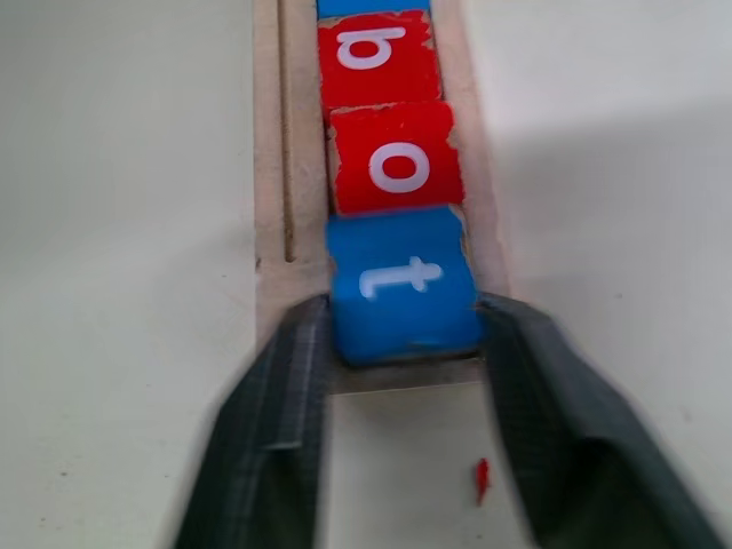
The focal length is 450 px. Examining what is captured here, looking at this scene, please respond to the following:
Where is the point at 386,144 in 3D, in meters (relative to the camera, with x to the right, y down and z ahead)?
(0.006, -0.031, 0.107)

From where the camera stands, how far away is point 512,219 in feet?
0.378

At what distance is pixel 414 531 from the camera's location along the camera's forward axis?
0.089 metres

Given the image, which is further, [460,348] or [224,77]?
[224,77]

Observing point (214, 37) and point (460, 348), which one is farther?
point (214, 37)

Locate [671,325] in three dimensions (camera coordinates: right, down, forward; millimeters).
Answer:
(75, 12, 108)

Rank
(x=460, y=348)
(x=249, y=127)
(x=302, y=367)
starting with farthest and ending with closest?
1. (x=249, y=127)
2. (x=460, y=348)
3. (x=302, y=367)

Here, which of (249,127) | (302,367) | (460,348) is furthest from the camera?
(249,127)

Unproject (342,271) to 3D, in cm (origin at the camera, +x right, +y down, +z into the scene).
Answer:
(-0.4, -0.1, 9.7)

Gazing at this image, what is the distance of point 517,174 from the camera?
0.388 feet

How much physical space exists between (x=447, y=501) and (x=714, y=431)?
0.064 metres

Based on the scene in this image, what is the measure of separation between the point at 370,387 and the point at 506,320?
0.113 feet

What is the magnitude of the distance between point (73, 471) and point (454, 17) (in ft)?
0.500

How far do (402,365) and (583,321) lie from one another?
0.046 m

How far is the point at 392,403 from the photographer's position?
102 millimetres

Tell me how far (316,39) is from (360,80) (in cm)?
1.9

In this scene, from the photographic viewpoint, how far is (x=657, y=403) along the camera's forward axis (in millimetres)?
103

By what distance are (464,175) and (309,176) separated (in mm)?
40

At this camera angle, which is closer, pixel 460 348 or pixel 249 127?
pixel 460 348

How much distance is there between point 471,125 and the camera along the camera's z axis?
0.120 m

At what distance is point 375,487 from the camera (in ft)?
0.301

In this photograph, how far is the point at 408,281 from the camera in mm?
95

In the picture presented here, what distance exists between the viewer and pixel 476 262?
111 millimetres
